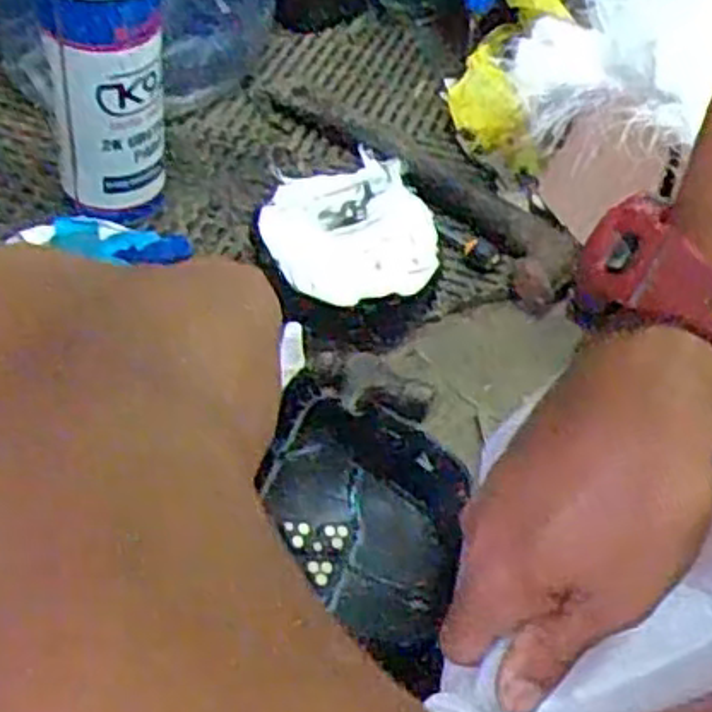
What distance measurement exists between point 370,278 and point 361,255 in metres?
0.019

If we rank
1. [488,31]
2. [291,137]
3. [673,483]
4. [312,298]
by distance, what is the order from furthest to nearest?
[488,31], [291,137], [312,298], [673,483]

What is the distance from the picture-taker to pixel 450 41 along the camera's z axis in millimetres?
973

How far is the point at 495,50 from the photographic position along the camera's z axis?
3.021 ft

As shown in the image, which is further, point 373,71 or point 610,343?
point 373,71

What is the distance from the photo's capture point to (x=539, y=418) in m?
0.346

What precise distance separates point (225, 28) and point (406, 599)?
0.524 m

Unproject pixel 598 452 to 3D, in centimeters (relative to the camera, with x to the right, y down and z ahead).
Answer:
(7.9, 3.1, 31.7)

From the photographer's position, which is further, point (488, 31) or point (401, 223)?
point (488, 31)

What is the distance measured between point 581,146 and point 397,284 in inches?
7.01

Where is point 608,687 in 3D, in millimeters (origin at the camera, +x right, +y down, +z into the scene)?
(99, 129, 385)

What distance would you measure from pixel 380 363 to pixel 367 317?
39mm

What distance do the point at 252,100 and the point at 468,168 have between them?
0.210m

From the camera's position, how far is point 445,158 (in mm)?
854

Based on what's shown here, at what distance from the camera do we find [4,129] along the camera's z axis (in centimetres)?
85.2

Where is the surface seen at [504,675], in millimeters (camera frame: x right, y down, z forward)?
(53, 115, 355)

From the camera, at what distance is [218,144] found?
867 millimetres

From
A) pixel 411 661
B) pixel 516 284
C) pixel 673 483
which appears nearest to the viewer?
pixel 673 483

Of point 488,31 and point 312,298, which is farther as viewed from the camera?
point 488,31

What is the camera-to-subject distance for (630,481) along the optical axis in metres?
0.313

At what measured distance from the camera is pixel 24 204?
30.90 inches

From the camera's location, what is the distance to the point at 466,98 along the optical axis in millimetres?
869

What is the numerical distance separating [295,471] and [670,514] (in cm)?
32.4
